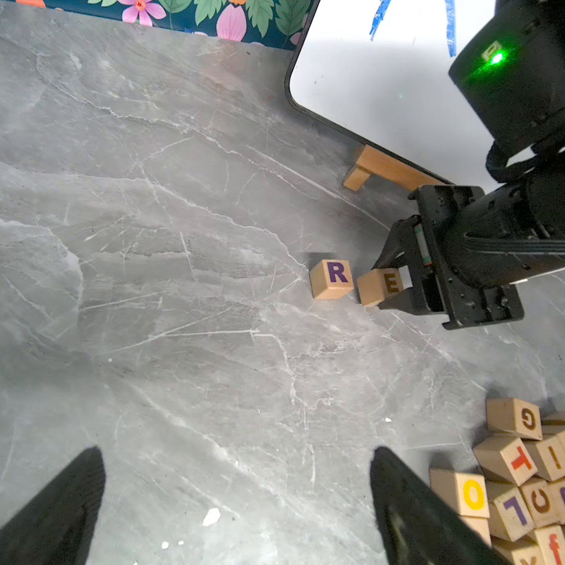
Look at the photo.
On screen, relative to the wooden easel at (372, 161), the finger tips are lower.
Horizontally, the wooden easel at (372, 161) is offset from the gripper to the right.
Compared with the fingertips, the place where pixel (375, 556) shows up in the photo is lower.
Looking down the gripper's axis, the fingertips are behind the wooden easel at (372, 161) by 0.301 metres.
